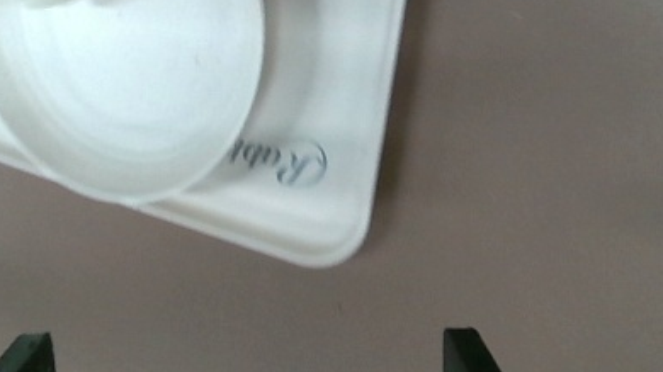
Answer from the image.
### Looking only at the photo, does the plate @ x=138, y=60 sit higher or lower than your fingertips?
In the photo, the plate @ x=138, y=60 appears higher than the fingertips.

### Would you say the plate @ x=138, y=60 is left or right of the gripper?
Confirmed: left.

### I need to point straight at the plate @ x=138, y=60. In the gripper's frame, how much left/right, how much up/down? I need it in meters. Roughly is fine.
You'd move 0.07 meters left and 0.06 meters up.

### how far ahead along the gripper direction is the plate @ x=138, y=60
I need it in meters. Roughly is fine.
0.21 meters forward.

